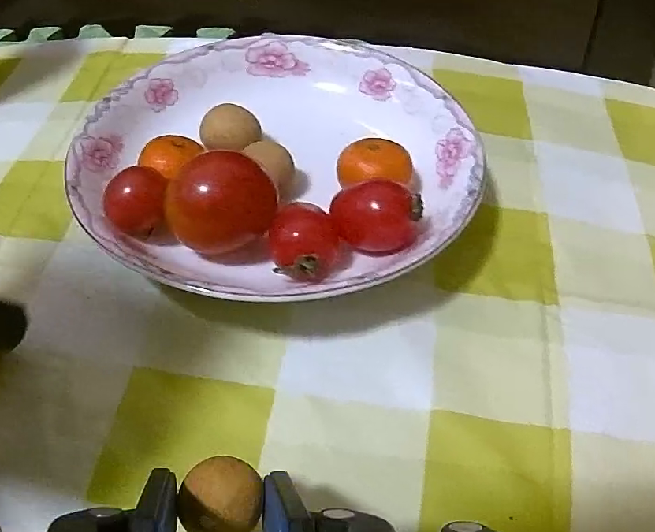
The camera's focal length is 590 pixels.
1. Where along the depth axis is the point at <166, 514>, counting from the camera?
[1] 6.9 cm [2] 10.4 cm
[2] 10.4 cm
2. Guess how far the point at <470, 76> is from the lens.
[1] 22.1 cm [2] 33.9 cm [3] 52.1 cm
[2] 33.9 cm
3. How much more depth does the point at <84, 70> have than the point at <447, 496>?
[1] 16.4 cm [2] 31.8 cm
[1] 16.4 cm
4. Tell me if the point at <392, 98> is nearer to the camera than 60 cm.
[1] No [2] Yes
[2] Yes
